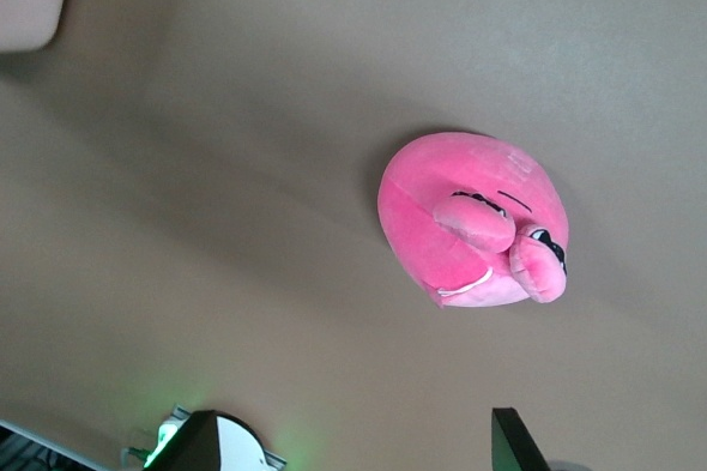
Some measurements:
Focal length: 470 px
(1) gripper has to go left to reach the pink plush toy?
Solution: nope
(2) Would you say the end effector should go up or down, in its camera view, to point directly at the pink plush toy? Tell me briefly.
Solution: It's up.
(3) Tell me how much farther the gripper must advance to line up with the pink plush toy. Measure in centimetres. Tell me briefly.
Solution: About 16.4 centimetres, forward only.
